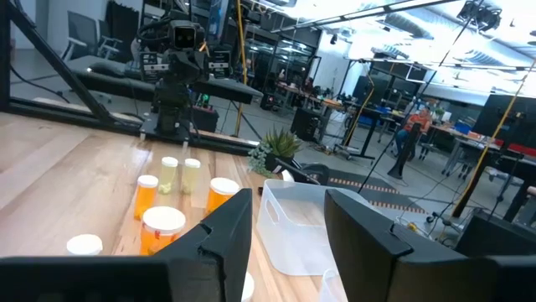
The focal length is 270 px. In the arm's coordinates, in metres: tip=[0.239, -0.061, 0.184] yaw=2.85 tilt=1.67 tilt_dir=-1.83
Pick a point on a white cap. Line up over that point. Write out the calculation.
White cap: pixel (85, 244)
Going straight down, the gripper lands: below the image
Offset right in the image ≈ -0.139 m
Offset up in the image ≈ 0.108 m
Image right, in the arm's axes = (cos(yaw), sin(yaw)) = (cos(2.85), sin(2.85)) = (-0.958, 0.287)
Image up, in the arm's axes = (-sin(yaw), cos(yaw)) = (-0.287, -0.958)
Move = offset right × image right + offset up × image up = -0.139 × (-0.958, 0.287) + 0.108 × (-0.287, -0.958) = (0.102, -0.143) m
New position = tip + move = (0.239, -0.061) + (0.102, -0.143) = (0.341, -0.204) m
Distance to move = √(0.102² + (-0.143)²) = 0.176 m
Lined up before the move (within 0.02 m)? 0.176 ≥ 0.02, so no
